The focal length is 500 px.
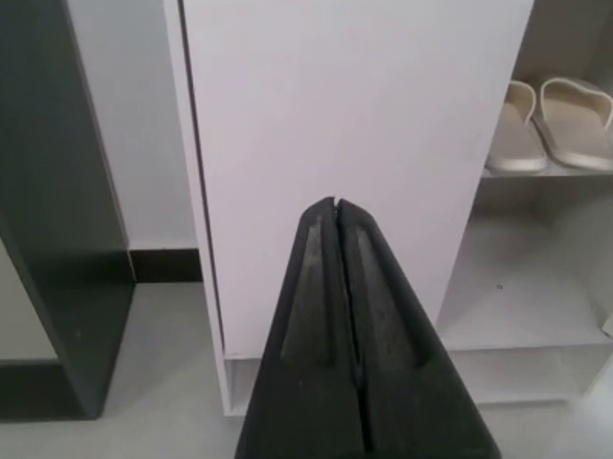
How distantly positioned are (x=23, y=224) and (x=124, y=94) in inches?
8.14

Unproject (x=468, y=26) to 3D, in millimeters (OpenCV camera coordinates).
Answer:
(92, -115, 287)

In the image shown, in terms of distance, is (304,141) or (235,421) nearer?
(304,141)

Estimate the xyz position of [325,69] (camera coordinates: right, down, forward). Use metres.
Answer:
(0.011, -0.094, 0.296)

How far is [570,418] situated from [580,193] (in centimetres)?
25.6

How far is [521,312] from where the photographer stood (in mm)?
523

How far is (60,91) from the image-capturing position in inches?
17.81

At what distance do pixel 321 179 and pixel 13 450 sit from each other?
1.442 ft

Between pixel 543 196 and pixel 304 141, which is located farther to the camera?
pixel 543 196

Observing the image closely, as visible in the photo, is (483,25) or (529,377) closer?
(483,25)

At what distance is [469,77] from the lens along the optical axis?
306 millimetres

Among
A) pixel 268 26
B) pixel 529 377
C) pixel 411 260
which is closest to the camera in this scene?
pixel 268 26

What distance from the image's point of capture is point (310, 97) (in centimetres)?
30.7

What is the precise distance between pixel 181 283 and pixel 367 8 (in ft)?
1.691

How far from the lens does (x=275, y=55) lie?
0.289 meters

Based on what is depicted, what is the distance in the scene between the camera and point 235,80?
0.972 ft

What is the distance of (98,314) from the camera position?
543mm

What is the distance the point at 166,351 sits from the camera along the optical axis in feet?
2.002

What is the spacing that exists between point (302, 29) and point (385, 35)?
0.047 m

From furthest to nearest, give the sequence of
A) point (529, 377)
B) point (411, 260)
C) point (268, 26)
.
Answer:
point (529, 377), point (411, 260), point (268, 26)

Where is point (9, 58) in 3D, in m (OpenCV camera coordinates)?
(-0.220, -0.127, 0.365)

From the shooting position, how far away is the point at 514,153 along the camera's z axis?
0.420 m

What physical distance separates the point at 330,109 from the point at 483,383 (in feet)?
1.334
